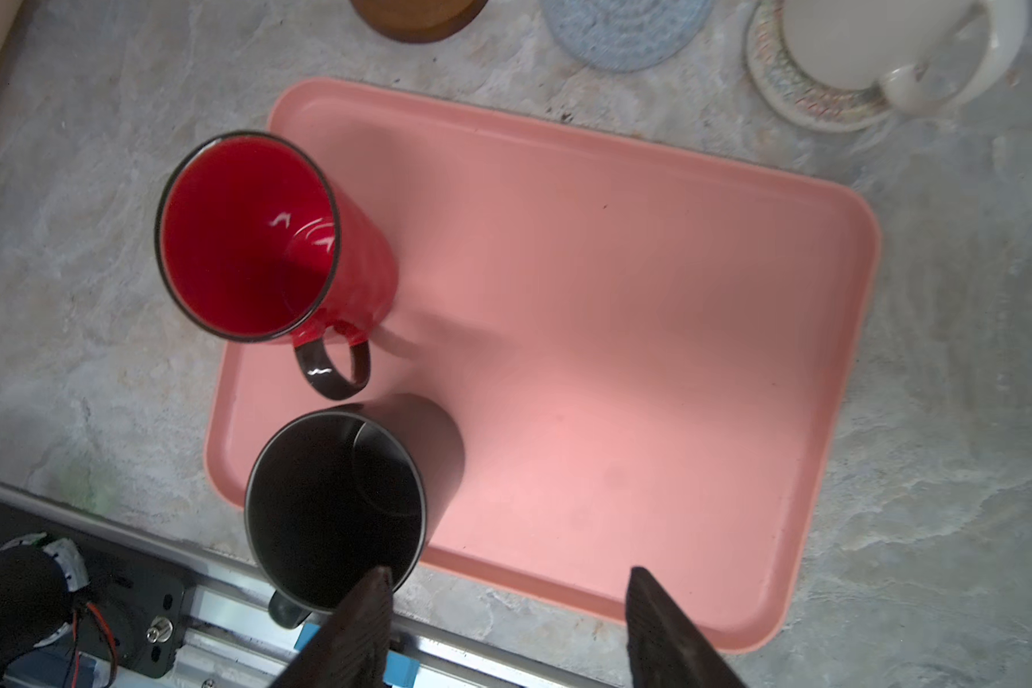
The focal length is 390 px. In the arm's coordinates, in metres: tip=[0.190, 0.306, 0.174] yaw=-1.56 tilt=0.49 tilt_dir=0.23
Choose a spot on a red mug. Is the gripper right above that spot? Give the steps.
Red mug: at (249, 238)
Going straight down, the gripper lands at: (523, 455)
Error right in the picture ≈ -0.156 m
Error up in the picture ≈ 0.124 m
Picture right, in the arm's axes = (cos(yaw), sin(yaw)) = (cos(-1.56), sin(-1.56)) = (0.011, -1.000)
Picture up, in the arm's axes = (-sin(yaw), cos(yaw)) = (1.000, 0.011)
Move = error right × picture right + error up × picture up = -0.156 × (0.011, -1.000) + 0.124 × (1.000, 0.011) = (0.122, 0.157) m
Goal = tip + move = (0.190, 0.306) + (0.122, 0.157) = (0.312, 0.463) m
Length of the move = √(0.122² + 0.157²) = 0.199 m
Lined up (within 0.02 m)? 0.199 ≥ 0.02, so no
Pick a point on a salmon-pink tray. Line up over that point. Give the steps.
Salmon-pink tray: at (624, 298)
Going straight down, the gripper lands at: (523, 455)
Error right in the picture ≈ 0.064 m
Error up in the picture ≈ 0.093 m
Picture right, in the arm's axes = (cos(yaw), sin(yaw)) = (cos(-1.56), sin(-1.56)) = (0.011, -1.000)
Picture up, in the arm's axes = (-sin(yaw), cos(yaw)) = (1.000, 0.011)
Move = error right × picture right + error up × picture up = 0.064 × (0.011, -1.000) + 0.093 × (1.000, 0.011) = (0.094, -0.063) m
Goal = tip + move = (0.190, 0.306) + (0.094, -0.063) = (0.284, 0.243) m
Length of the move = √(0.094² + (-0.063)²) = 0.113 m
Lined up already (within 0.02 m)? 0.113 ≥ 0.02, so no
